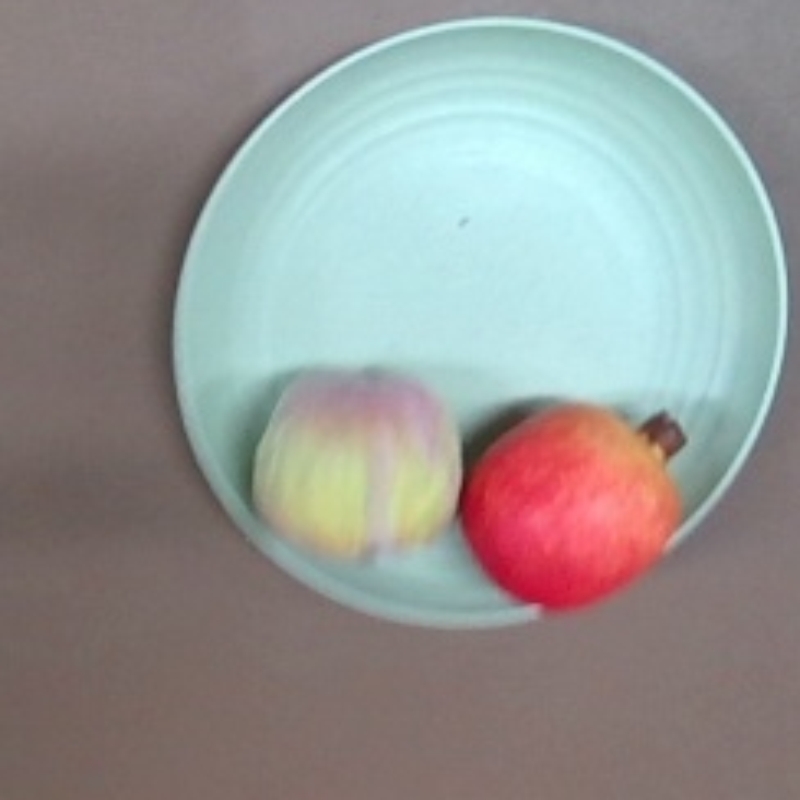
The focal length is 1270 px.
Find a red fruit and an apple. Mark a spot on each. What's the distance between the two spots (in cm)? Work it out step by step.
Red fruit: at (572, 509), depth ≈ 44.5 cm
Apple: at (359, 460), depth ≈ 44.7 cm
Offset in the image plane ≈ 7.6 cm
Depth offset = 44.7 - 44.5 = 0.2 cm
Total distance = √(offset in the image plane² + depth offset²) = √(7.6² + 0.2²) = 7.6 cm
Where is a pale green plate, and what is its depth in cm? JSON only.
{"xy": [496, 211], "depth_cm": 47.4}
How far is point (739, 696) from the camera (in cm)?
53.9
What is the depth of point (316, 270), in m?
0.487
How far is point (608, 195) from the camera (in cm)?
46.8
